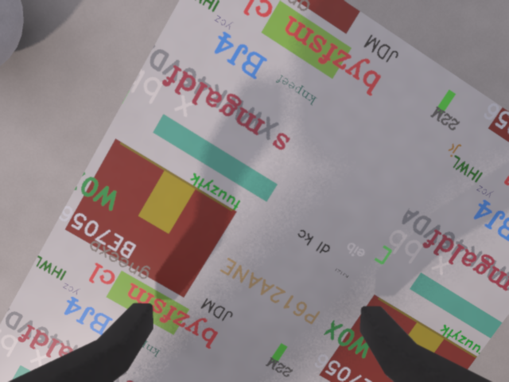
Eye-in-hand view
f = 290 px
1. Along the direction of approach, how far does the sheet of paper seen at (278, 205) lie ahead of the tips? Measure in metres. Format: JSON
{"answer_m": 0.012}
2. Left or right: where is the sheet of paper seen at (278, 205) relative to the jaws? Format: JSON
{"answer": "right"}
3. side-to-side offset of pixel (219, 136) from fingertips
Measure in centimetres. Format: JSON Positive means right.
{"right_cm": -1.7}
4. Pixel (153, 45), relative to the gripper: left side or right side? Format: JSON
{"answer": "left"}
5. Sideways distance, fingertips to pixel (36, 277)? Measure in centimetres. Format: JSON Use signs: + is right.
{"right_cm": -10.5}
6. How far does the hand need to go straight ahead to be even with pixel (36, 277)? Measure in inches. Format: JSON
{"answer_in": 0.4}
